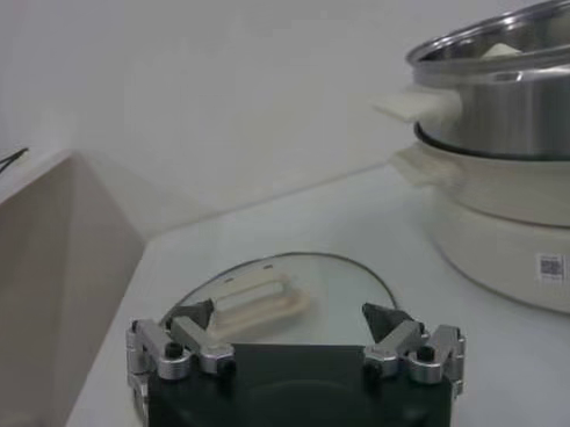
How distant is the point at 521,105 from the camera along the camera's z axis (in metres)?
0.26

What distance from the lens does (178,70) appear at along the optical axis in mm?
609

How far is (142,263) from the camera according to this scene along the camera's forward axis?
61.1cm

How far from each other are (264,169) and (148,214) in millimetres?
232

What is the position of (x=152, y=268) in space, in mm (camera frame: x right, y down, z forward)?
(-206, 86, 587)

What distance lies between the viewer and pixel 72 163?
2.141 feet

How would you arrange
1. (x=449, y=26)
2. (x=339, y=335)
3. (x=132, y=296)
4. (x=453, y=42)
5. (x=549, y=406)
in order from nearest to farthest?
1. (x=549, y=406)
2. (x=339, y=335)
3. (x=453, y=42)
4. (x=132, y=296)
5. (x=449, y=26)

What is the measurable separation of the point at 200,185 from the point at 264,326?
37.0 cm

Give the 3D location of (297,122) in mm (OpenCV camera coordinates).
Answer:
(21, -157, 660)

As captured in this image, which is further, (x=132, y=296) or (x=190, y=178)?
(x=190, y=178)

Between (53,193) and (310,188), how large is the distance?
0.46m

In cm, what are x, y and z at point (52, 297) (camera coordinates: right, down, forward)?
(-47.0, 17.0, 75.3)

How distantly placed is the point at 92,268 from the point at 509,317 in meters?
0.70

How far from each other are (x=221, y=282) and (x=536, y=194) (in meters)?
0.35

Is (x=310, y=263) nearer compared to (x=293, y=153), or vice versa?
(x=310, y=263)

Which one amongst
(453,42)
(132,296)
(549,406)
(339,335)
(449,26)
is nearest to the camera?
(549,406)

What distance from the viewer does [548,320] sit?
32.5 centimetres

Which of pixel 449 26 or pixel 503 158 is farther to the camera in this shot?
pixel 449 26

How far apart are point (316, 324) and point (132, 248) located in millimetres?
469

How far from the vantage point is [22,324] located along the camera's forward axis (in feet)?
2.52

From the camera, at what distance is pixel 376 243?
494 mm

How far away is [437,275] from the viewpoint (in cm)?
41.1

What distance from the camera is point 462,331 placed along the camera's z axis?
34.0 cm
